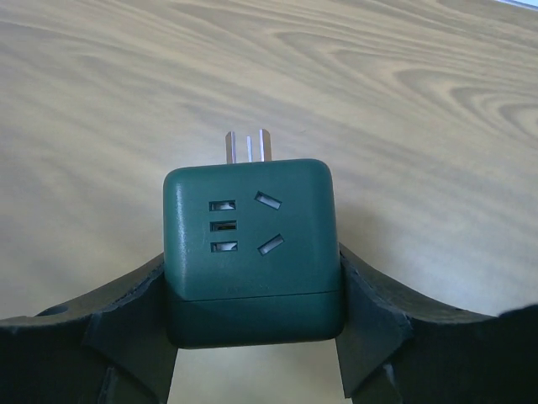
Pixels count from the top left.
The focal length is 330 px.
> i need the depth for the plug
In millimeters, please. Just the number.
98
> the plug, width
In millimeters, please. Just the number.
53
